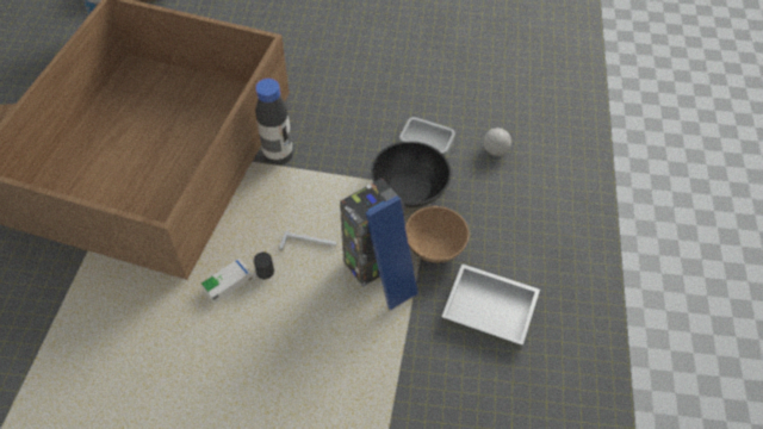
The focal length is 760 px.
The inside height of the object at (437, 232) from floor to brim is 2.9 cm.
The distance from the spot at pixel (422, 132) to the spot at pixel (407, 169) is 7.7 cm.
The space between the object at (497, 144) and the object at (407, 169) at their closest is 7.3 cm.
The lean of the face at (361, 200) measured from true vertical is 90°.
